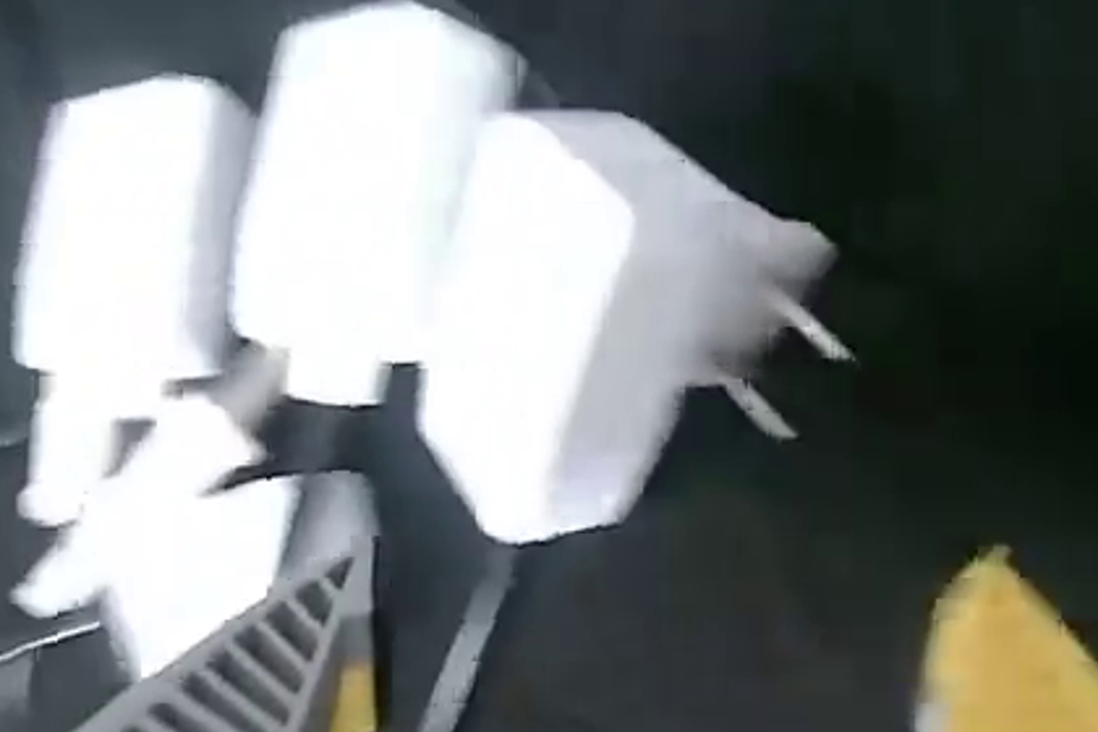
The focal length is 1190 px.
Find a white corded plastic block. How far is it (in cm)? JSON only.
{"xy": [385, 90], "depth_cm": 18.0}
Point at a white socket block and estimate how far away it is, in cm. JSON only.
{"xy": [124, 267], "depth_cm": 20.0}
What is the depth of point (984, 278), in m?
0.142
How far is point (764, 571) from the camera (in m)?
0.157
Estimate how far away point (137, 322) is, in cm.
19.8
